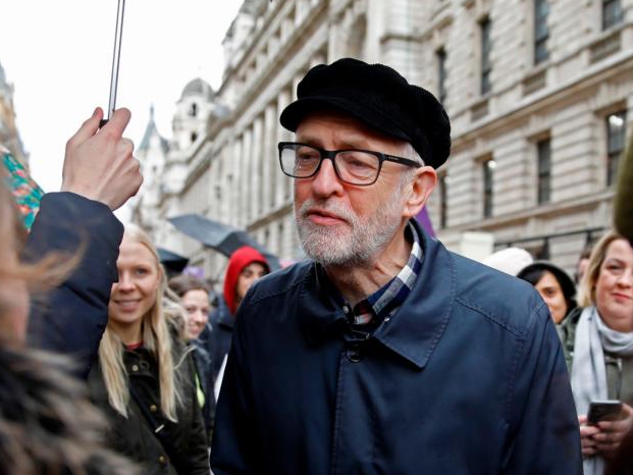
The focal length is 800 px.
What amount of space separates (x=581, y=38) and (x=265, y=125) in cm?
4033

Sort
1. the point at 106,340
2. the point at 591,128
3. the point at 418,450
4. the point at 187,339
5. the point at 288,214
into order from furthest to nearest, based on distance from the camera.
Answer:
the point at 288,214
the point at 591,128
the point at 187,339
the point at 106,340
the point at 418,450

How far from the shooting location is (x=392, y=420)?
227 centimetres

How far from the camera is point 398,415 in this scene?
7.46ft

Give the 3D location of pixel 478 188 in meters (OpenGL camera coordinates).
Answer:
(5.28, 1.61, -26.83)

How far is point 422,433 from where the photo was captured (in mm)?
2258

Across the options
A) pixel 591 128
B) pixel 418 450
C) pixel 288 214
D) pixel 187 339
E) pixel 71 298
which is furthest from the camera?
pixel 288 214

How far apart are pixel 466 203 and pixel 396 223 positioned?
25.1 meters

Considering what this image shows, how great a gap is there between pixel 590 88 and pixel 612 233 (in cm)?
1814

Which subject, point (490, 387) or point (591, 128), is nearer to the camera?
point (490, 387)

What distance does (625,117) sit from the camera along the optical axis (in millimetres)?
20339

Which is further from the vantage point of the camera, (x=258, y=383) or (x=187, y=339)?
(x=187, y=339)

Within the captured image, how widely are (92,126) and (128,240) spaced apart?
6.30ft

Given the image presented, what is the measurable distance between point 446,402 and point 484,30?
86.9 ft

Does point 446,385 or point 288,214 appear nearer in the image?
point 446,385

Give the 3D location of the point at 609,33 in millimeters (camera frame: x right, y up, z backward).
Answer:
(7194, 5041, -20561)

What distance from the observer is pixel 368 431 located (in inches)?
89.7

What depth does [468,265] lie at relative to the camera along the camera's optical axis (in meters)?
2.60

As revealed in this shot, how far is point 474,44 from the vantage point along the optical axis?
27.4 meters

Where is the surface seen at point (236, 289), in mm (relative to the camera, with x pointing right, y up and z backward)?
(-804, -530, -8062)

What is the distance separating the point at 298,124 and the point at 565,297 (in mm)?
3464

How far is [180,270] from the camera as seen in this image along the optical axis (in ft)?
30.2

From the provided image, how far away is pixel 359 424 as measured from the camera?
7.49ft
